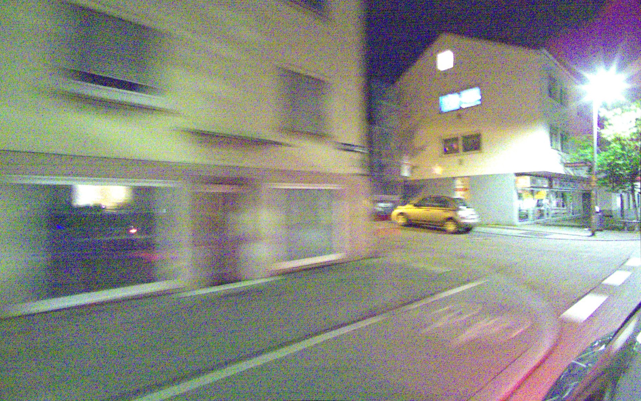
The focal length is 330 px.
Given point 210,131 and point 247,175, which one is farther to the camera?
point 247,175

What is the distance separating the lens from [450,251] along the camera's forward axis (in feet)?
30.2

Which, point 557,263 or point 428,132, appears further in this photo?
point 428,132

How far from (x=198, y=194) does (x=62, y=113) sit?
6.80 feet

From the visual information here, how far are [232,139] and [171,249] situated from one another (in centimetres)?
207

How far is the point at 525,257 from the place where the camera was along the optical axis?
846cm

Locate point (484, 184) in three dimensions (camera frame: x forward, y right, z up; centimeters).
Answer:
(2037, 1032, 69)

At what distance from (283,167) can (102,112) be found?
3144 mm

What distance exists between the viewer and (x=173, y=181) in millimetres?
5242

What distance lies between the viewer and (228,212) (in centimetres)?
639

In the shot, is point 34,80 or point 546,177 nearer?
point 34,80

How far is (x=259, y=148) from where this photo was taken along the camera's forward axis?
20.7 ft

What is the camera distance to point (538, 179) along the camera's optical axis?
21.1 m

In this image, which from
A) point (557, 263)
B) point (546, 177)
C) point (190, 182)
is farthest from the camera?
point (546, 177)

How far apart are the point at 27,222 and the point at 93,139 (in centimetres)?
127

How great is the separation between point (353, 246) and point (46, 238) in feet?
18.5

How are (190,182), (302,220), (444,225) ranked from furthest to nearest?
(444,225)
(302,220)
(190,182)

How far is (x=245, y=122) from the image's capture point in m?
6.14

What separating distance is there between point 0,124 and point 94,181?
1.14m

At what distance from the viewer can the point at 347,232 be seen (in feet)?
25.3

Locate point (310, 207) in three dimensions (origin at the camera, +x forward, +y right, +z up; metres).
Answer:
(7.18, -0.12, -0.21)

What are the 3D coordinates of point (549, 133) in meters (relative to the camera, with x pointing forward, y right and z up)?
(18.44, 12.96, 3.37)

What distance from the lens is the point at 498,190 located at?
64.7 ft
